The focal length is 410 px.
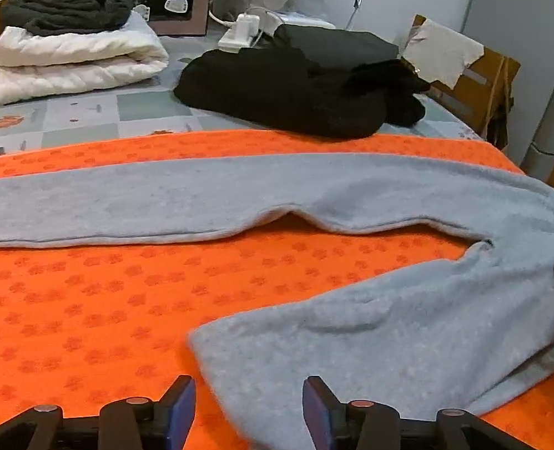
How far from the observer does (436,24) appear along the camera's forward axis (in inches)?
46.49

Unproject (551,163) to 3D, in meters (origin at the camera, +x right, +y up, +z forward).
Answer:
(0.919, 0.239, 1.171)

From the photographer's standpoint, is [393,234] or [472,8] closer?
[393,234]

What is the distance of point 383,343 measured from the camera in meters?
0.256

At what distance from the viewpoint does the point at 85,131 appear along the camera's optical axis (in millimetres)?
458

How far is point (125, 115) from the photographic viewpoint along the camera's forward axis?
505 millimetres

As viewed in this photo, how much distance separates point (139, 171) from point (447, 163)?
372 mm

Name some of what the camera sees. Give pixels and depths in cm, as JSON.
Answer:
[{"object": "orange towel", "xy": [51, 320], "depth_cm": 24.3}]

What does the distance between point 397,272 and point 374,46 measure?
539 millimetres

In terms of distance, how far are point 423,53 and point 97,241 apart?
4.175ft

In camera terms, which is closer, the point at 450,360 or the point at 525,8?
the point at 450,360

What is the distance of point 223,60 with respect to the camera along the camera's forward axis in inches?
20.62

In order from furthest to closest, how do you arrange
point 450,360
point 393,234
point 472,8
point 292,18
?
1. point 472,8
2. point 292,18
3. point 393,234
4. point 450,360

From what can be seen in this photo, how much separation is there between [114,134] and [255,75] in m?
0.187

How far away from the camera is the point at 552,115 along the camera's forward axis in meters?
1.121

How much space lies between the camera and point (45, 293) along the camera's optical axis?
0.260 metres

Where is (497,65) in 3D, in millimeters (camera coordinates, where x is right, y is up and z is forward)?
(641, 486, 1031)

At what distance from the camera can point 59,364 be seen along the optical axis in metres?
0.220
